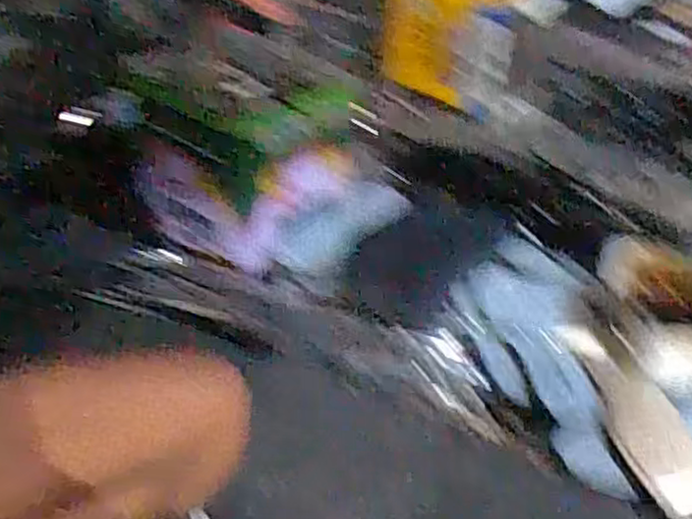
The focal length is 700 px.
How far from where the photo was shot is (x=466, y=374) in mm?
819

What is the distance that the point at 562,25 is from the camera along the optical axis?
4.518ft

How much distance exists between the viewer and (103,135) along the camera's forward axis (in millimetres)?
931

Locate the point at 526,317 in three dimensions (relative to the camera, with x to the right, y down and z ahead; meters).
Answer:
(0.229, 0.073, 0.878)

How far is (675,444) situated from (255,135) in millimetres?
622

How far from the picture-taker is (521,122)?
1425mm

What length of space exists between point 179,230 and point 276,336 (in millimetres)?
239

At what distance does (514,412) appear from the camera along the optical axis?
798mm

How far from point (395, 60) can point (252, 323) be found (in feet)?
2.585

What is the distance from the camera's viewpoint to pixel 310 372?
819mm

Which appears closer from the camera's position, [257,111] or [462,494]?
[462,494]

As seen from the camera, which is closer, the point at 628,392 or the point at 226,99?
the point at 628,392

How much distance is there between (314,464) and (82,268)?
1.250 feet

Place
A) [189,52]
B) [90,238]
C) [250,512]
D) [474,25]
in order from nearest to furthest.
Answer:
[250,512] < [189,52] < [90,238] < [474,25]

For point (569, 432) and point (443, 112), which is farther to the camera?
point (443, 112)

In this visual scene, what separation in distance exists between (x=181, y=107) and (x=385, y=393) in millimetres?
430

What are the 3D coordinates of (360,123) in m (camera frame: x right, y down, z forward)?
(0.027, -0.250, 1.286)

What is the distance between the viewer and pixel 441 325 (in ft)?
2.820

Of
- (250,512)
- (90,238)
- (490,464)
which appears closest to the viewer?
(250,512)

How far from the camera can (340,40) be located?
1.347 metres

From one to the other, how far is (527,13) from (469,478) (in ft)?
3.026

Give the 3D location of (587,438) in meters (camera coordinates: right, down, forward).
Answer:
(0.273, 0.203, 0.779)

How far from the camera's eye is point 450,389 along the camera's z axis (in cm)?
80.6
